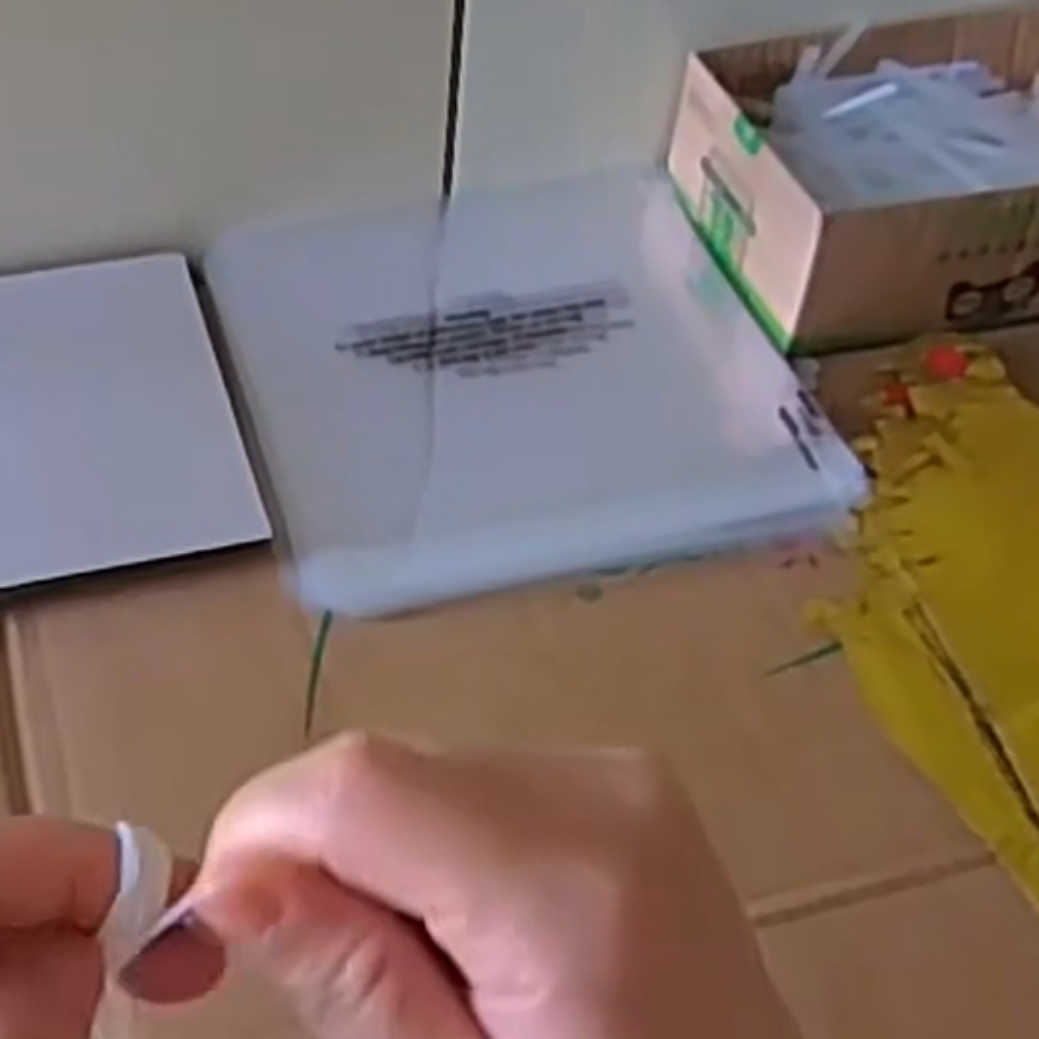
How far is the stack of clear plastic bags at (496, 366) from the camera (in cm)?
60.6
